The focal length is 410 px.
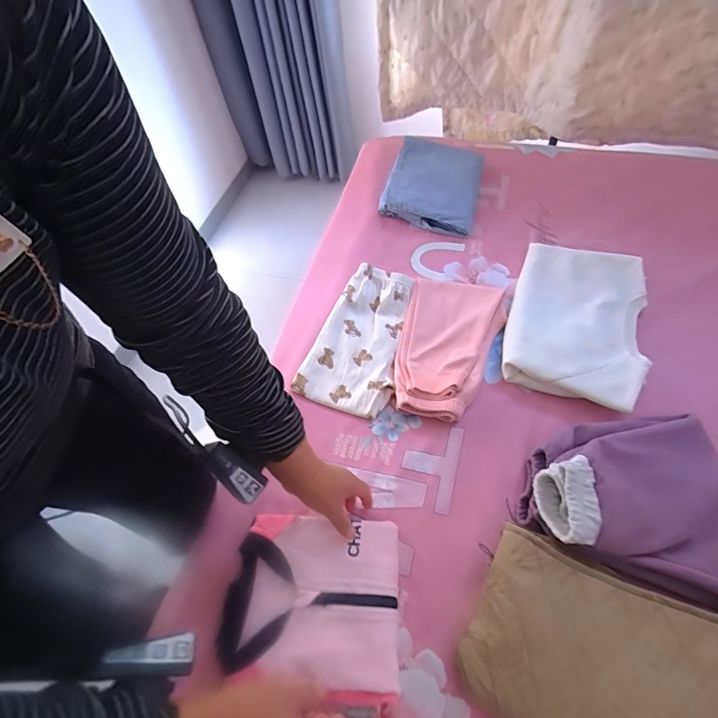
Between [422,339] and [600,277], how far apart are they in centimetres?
32.2

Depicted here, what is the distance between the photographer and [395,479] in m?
0.567

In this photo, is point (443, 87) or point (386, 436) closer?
point (386, 436)

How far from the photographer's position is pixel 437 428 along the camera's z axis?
0.599 meters

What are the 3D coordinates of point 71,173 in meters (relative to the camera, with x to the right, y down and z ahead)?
(-0.138, -0.089, 0.194)

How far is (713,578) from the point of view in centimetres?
44.8

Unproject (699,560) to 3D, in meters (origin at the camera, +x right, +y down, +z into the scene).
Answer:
(0.386, 0.229, 0.460)

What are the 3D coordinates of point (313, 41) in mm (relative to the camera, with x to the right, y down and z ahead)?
(-138, -975, 1245)

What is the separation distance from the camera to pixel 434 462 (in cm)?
57.2

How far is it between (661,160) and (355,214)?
0.669 metres

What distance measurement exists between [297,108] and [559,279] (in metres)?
1.177

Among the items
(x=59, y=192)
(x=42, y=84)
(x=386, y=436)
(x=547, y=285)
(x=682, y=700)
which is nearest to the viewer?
(x=42, y=84)

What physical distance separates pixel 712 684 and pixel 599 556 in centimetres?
13.4

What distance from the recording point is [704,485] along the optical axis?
50.9cm

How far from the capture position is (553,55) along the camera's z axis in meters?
1.001

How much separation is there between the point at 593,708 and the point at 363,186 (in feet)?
2.911

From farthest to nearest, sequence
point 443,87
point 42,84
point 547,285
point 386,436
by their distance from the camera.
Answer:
point 443,87 > point 547,285 > point 386,436 > point 42,84

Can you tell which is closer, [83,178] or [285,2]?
[83,178]

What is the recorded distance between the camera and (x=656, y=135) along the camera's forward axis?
1.044m

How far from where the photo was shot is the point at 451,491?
1.815ft

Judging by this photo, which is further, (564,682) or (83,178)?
(564,682)

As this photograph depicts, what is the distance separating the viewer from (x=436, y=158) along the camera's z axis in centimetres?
88.7

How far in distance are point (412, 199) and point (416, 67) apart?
0.499 metres
